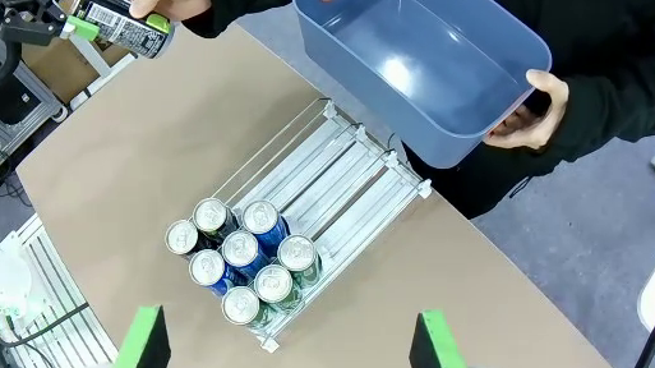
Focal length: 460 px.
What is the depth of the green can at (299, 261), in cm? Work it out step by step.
Actual size ≈ 4.5 cm
Opposite edges: (288, 270), (315, 250)
Size in pixels = sqrt((315 - 288)^2 + (270 - 250)^2) = 34 px
Distance from the camera = focal length * actual size / size in pixels = 460 * 4.5 / 34 = 60.9 cm
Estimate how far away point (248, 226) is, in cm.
64.0
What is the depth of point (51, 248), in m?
0.993
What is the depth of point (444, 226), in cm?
73.2
